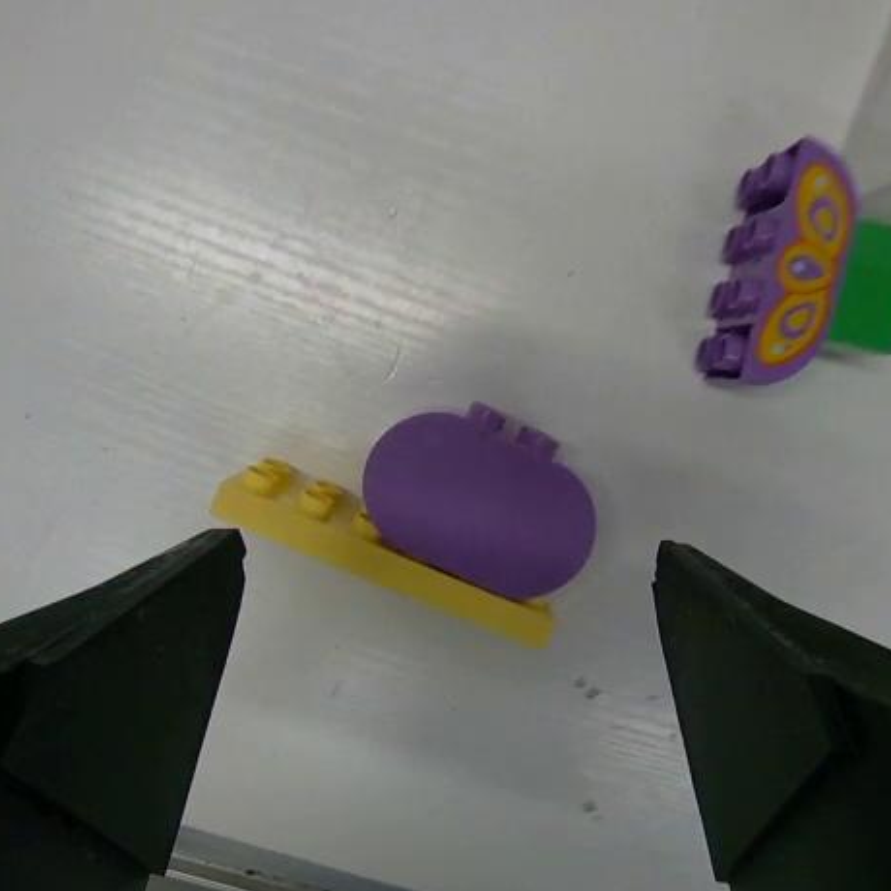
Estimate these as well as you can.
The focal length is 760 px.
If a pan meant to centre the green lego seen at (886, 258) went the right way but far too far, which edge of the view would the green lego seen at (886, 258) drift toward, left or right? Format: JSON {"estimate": "left"}
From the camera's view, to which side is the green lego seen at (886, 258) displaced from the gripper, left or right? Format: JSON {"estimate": "right"}
